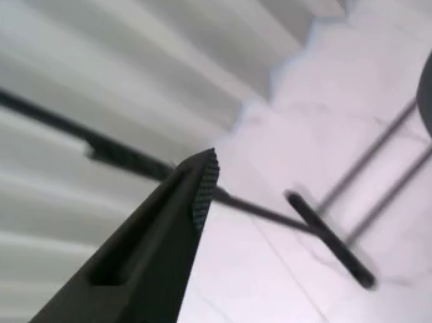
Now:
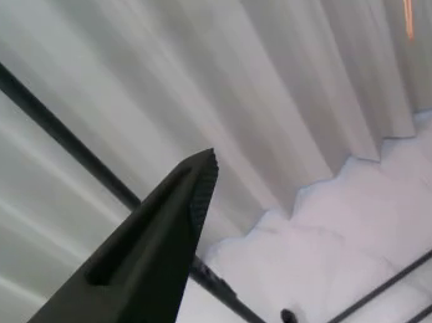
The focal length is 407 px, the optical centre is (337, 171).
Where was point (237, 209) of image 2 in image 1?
[213, 107]
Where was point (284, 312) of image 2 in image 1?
[288, 194]
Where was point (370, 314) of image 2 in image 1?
[370, 174]
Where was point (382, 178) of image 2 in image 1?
[353, 34]
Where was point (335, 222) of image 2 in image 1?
[316, 94]
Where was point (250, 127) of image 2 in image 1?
[193, 14]
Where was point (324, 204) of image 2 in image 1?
[300, 78]
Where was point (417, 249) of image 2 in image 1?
[404, 98]
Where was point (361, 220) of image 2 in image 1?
[341, 84]
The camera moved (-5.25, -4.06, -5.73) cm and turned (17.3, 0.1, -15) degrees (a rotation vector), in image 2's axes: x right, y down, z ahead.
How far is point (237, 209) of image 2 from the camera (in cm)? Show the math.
In image 1: (213, 107)
Lens distortion: small
With the camera's turn undone = (213, 107) rotated by (-17.3, -0.1, 15) degrees = (218, 200)
Disparity in x = 218 − 237 = -19 px
Pixels from centre = 218 − 337 = -119 px
Depth = (focal length × move right − pixels from centre × move ahead) ÷ disparity = (407 × (-5.25) − (-119) × (-5.73)) ÷ (-19) = (-2136.75 − 681.87) ÷ (-19) = -2818.62 ÷ (-19) = 148.3 cm
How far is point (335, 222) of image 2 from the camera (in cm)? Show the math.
In image 1: (316, 94)
Lens distortion: small
With the camera's turn undone = (316, 94) rotated by (-17.3, -0.1, 15) degrees = (320, 214)
Disparity in x = 320 − 335 = -15 px
Pixels from centre = 320 − 337 = -17 px
Depth = (focal length × move right − pixels from centre × move ahead) ÷ disparity = (407 × (-5.25) − (-17) × (-5.73)) ÷ (-15) = (-2136.75 − 97.41) ÷ (-15) = -2234.16 ÷ (-15) = 148.9 cm
